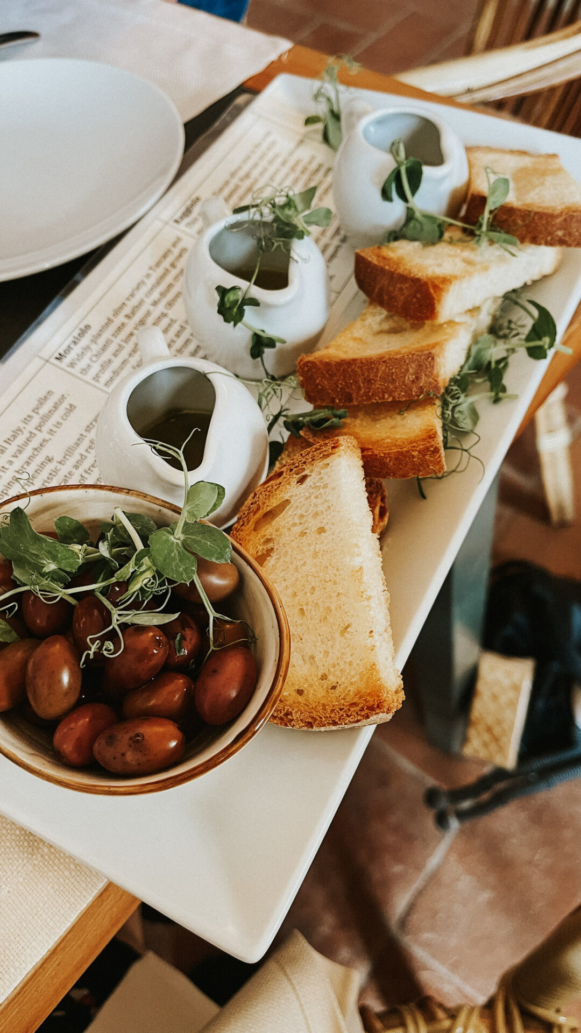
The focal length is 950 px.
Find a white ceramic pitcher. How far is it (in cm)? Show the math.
Position in the image: (177, 394)
Edges: (113, 391), (266, 472)
Span in pixels = sqrt((266 - 113)^2 + (472 - 391)^2) = 173 px
True span ≈ 6.3 cm
Distance from the camera = focal length * true span / span in pixels = 950 * 6.3 / 173 = 34.6 cm
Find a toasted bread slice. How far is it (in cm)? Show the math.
Position in the image: (327, 588)
Edges: (304, 452), (349, 724)
Span in pixels = sqrt((349 - 304)^2 + (724 - 452)^2) = 276 px
True span ≈ 10.1 cm
Distance from the camera = focal length * true span / span in pixels = 950 * 10.1 / 276 = 34.8 cm
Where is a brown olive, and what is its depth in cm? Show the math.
Position in the image: (140, 746)
Edges: (93, 753), (184, 738)
Span in pixels = sqrt((184 - 93)^2 + (753 - 738)^2) = 92 px
True span ≈ 2.7 cm
Distance from the camera = focal length * true span / span in pixels = 950 * 2.7 / 92 = 27.9 cm
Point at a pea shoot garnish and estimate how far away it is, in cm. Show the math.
Position in the image: (492, 373)
Edges: (420, 493), (536, 303)
Span in pixels = sqrt((536 - 420)^2 + (493 - 303)^2) = 223 px
True span ≈ 9.6 cm
Distance from the camera = focal length * true span / span in pixels = 950 * 9.6 / 223 = 40.9 cm
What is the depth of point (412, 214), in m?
0.426
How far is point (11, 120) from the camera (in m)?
0.480
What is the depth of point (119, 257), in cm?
45.4
